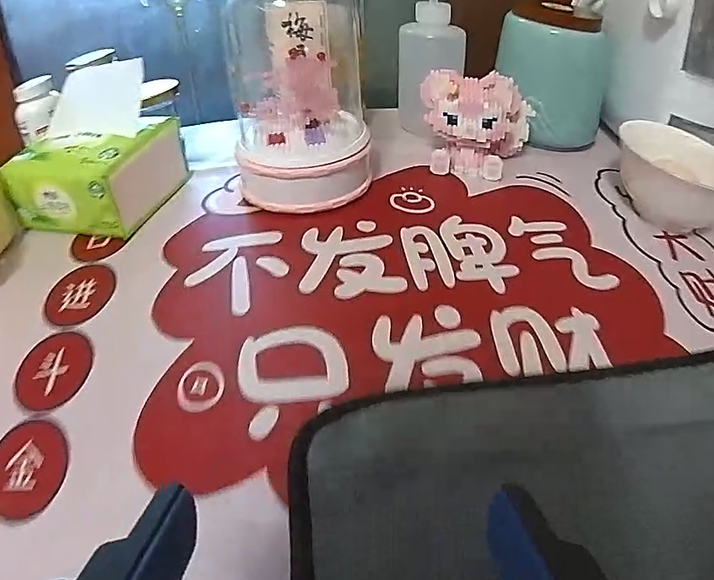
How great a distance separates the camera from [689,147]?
1.249 feet

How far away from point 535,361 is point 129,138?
0.321m

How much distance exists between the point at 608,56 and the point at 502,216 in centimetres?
22.7

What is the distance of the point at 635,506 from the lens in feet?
0.638

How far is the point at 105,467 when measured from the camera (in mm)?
224

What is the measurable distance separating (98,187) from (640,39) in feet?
1.566

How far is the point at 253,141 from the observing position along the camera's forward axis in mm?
372

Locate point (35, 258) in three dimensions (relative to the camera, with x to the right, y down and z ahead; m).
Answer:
(-0.256, -0.033, 0.359)

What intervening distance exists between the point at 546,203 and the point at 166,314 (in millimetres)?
298

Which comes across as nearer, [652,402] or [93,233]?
[652,402]

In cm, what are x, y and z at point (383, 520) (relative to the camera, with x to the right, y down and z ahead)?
(1.1, 9.2, 19.3)

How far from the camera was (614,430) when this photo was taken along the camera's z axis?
0.752 ft

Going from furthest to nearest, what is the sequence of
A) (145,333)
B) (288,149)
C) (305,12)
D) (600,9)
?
(600,9) → (288,149) → (305,12) → (145,333)

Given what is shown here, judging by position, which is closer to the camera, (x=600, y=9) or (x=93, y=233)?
(x=93, y=233)

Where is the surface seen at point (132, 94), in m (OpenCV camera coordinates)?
(-0.168, -0.155, 0.353)

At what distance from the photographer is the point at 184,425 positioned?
0.244 metres

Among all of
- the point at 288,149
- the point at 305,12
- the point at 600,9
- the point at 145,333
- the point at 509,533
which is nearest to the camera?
the point at 509,533

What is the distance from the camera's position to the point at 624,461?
0.703 ft

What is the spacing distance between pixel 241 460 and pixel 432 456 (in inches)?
3.48

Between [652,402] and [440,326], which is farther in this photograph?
[440,326]

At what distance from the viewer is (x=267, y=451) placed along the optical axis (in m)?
0.234

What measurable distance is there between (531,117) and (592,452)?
335 mm

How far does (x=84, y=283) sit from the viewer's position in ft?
1.092
